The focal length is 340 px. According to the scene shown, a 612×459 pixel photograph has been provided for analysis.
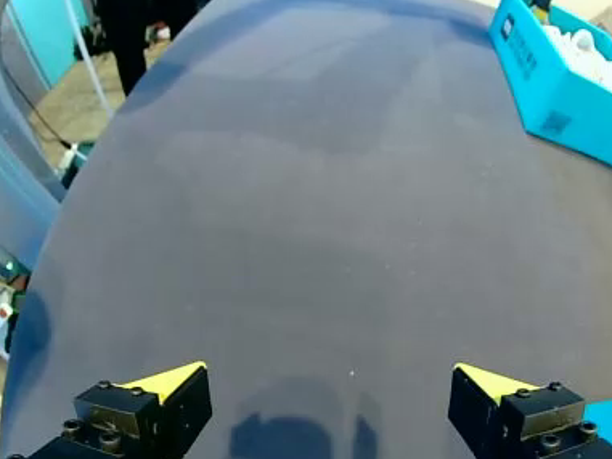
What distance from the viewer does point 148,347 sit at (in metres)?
0.292

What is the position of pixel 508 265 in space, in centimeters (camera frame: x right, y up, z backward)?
(22.8, -3.9, -33.3)

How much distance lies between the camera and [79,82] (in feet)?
5.845

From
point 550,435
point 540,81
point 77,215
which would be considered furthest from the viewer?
point 540,81

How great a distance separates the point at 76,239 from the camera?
34.8 cm

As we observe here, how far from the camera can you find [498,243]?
1.138 ft

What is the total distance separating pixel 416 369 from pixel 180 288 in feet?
0.800

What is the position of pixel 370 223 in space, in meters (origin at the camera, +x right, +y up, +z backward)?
(0.069, 0.006, -0.358)

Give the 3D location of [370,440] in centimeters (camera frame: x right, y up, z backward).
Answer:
(5.4, -18.6, -25.3)

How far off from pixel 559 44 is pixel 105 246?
0.804 metres

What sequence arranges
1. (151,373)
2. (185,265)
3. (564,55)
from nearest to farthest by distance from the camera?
(151,373), (185,265), (564,55)

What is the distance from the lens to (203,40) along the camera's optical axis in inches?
21.52

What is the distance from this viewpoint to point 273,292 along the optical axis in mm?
321

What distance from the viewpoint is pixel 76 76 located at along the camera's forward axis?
1833mm

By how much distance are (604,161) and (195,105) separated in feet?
2.277

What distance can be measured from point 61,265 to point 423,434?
0.436 meters

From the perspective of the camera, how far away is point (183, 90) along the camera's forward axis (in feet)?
1.546

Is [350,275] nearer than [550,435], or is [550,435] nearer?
[550,435]

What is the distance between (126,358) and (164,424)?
0.264 metres

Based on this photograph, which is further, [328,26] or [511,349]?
[328,26]

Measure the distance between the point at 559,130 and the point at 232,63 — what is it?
0.543m

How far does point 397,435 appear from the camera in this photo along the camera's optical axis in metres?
0.254

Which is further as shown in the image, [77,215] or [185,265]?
[77,215]
